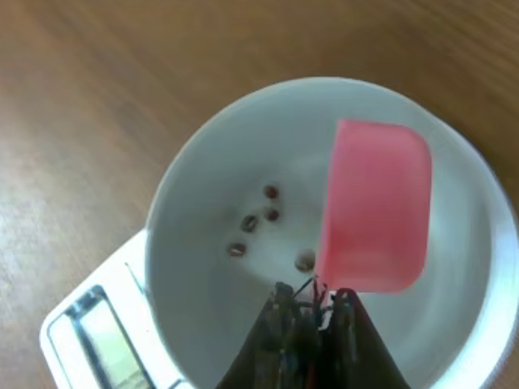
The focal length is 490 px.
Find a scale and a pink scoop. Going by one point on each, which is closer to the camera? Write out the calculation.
Scale: pixel (107, 358), depth ≈ 23.0 cm
Pink scoop: pixel (379, 180), depth ≈ 10.9 cm
Compare the depths: 10.9 < 23.0
Closer: pink scoop
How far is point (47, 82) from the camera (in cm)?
33.6
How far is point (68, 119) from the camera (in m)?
0.318
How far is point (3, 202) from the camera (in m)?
0.303
